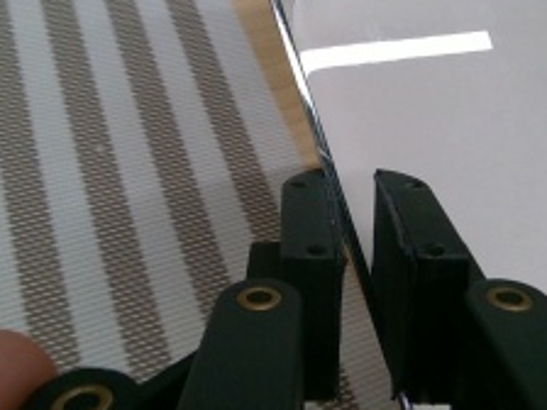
[request] Of the two, pixel (426, 47) and pixel (347, 186), which is closest to the camera?
[reply] pixel (347, 186)
[request] which is nearer, pixel (123, 96) or pixel (489, 313)
[reply] pixel (489, 313)
[request] Of pixel (277, 201) and pixel (101, 320), which lies nearer to the camera?
[reply] pixel (101, 320)
[request] Along the viewing direction, how far away is pixel (225, 133)? Spell it out.
[reply] nineteen centimetres
[request] What's the straight distance from pixel (225, 133) over to pixel (489, 313)? Spell it out.
[reply] thirteen centimetres
[request] Using depth, how far is pixel (426, 47) from pixel (277, 201)? Spell it out.
[reply] seven centimetres
